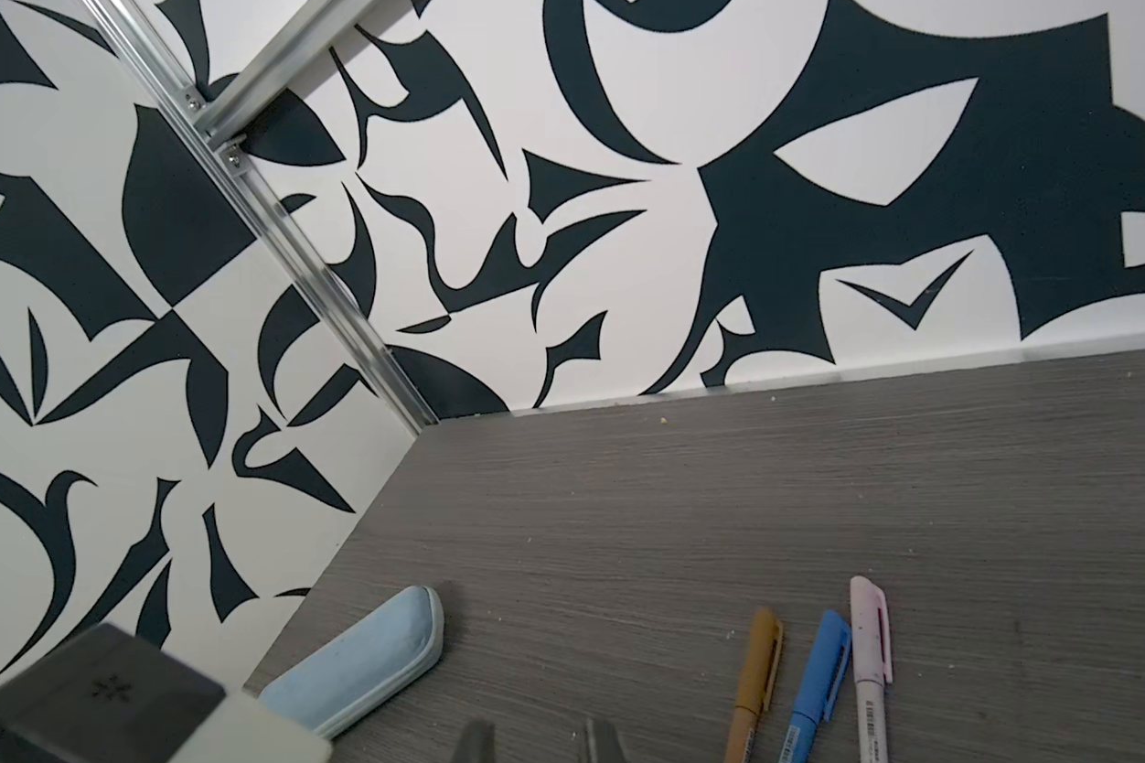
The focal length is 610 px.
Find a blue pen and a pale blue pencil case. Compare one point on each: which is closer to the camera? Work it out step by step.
Blue pen: at (827, 662), depth ≈ 30.9 cm
Pale blue pencil case: at (364, 666), depth ≈ 45.9 cm
Depths: 30.9 < 45.9
Closer to the camera: blue pen
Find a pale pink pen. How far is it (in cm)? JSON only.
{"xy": [870, 617], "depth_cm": 31.4}
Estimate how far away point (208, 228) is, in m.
0.69
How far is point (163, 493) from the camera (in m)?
0.64
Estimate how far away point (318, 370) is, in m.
0.78
